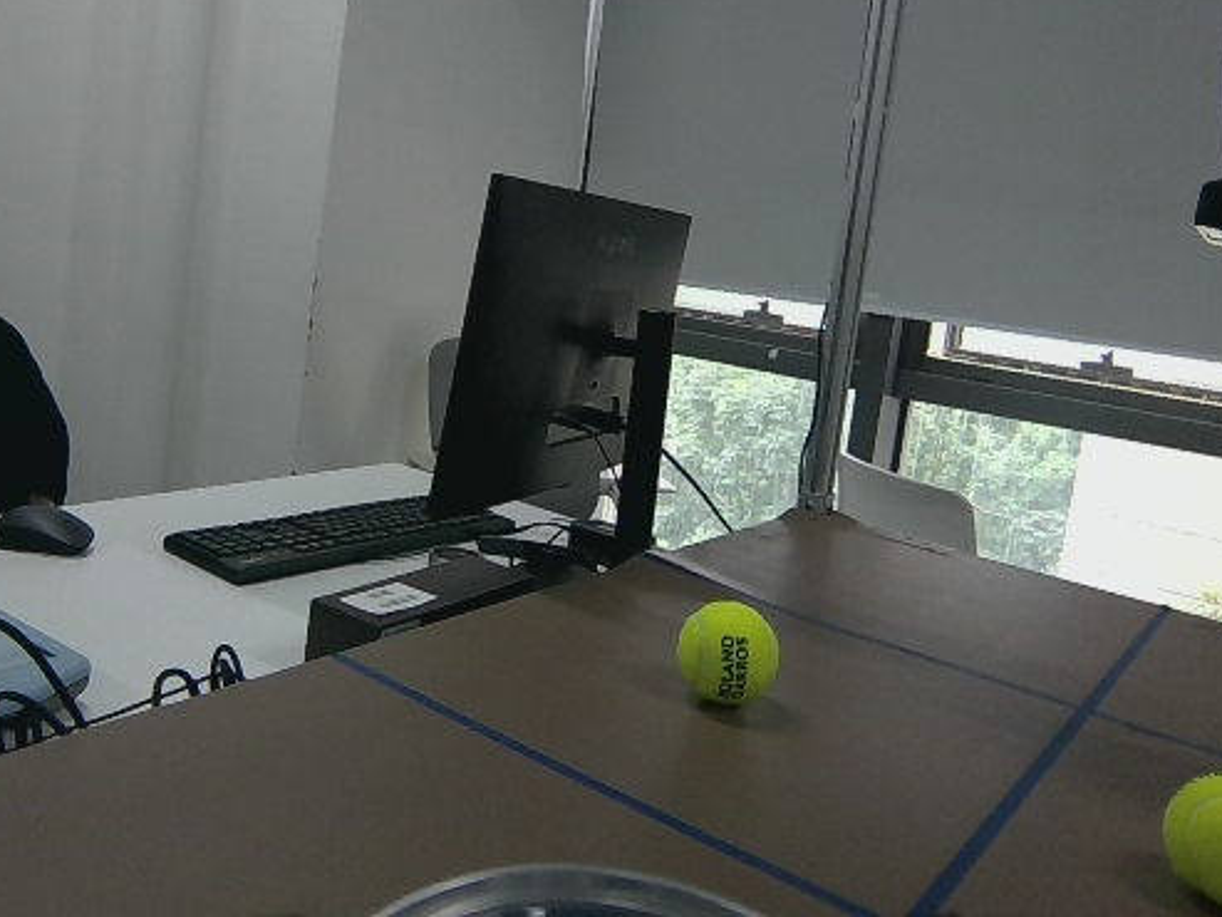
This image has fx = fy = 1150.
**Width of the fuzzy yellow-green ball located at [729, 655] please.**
Roughly 6.6 centimeters

